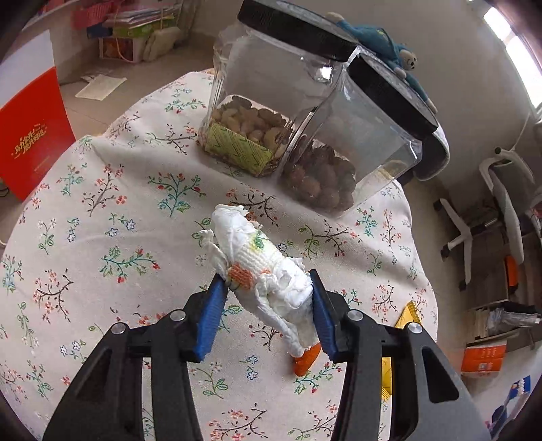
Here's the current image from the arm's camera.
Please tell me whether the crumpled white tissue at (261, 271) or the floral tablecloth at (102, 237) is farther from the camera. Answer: floral tablecloth
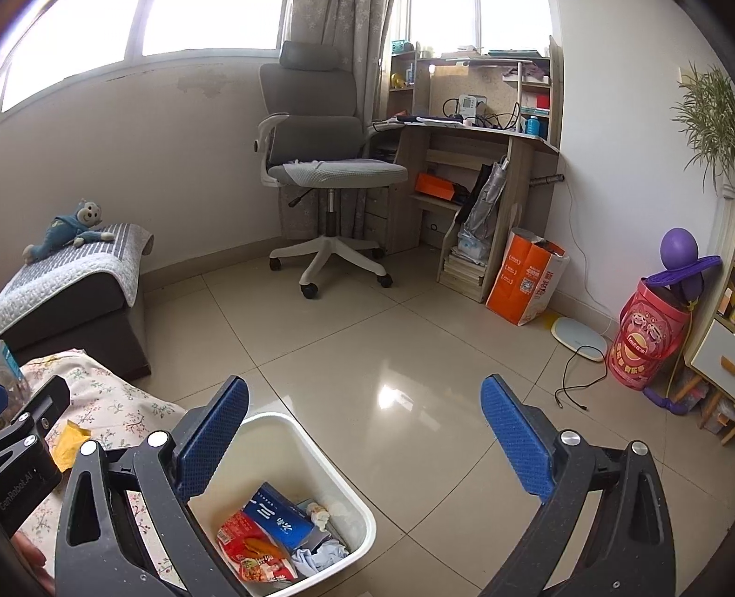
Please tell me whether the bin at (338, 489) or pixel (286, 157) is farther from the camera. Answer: pixel (286, 157)
